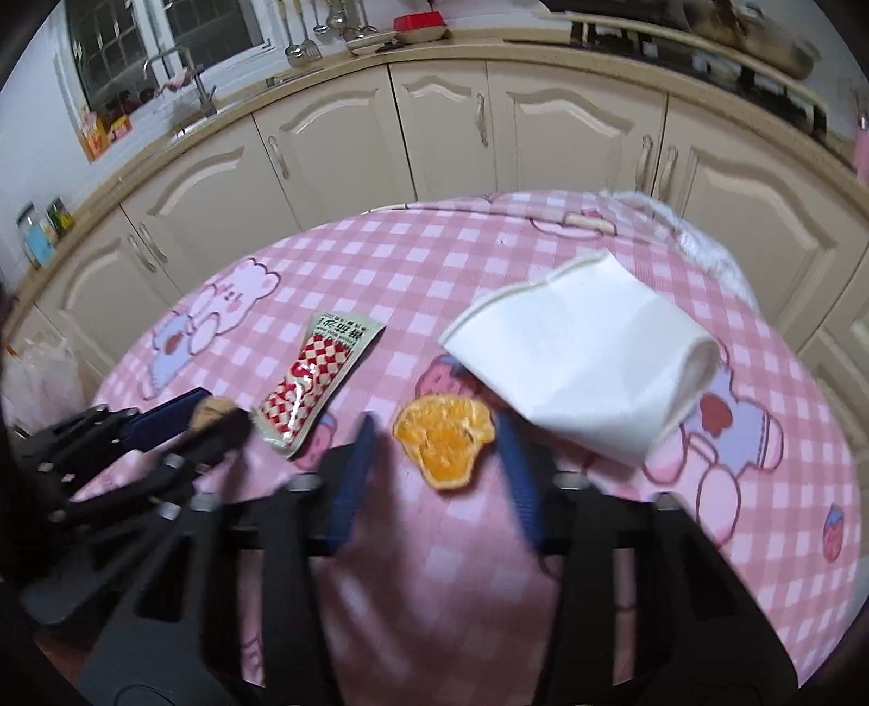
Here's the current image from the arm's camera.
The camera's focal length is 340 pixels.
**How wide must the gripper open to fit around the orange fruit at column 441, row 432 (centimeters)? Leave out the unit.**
3.4

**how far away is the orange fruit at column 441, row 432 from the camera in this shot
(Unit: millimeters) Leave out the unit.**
120

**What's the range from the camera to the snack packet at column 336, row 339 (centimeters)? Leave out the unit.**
15.2

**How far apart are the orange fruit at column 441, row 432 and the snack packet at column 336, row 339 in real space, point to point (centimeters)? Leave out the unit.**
6.7

